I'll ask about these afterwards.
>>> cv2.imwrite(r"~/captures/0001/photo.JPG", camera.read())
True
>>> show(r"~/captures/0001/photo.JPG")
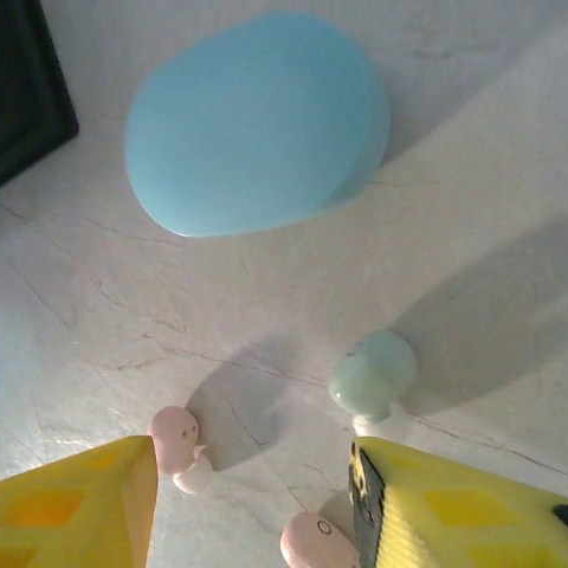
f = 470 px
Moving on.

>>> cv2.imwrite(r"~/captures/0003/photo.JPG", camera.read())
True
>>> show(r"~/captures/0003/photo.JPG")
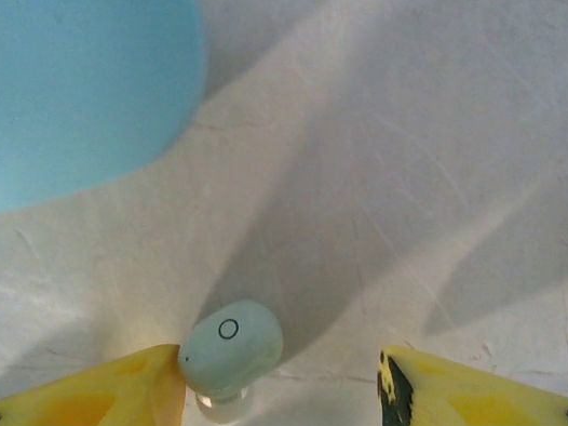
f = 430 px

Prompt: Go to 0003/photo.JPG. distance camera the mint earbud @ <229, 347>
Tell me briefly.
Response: 0.08 m from the camera.

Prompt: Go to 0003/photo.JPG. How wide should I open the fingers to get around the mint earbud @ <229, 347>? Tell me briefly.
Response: The mint earbud @ <229, 347>: about 0.02 m.

